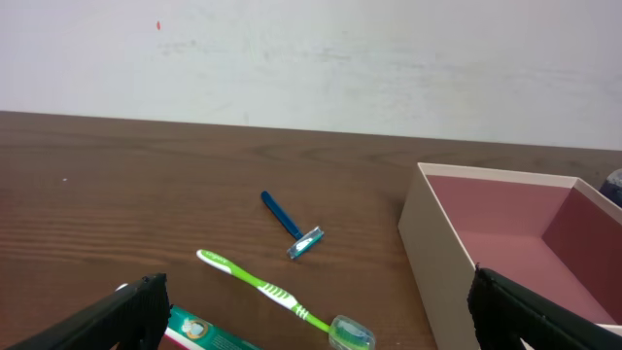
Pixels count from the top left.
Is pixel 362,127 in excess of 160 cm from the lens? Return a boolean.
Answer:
False
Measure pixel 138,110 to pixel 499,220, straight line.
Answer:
roughly 61 cm
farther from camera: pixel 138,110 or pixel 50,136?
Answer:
Pixel 138,110 lies farther out.
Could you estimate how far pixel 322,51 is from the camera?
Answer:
Maybe 54 cm.
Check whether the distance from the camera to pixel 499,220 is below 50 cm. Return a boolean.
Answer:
True
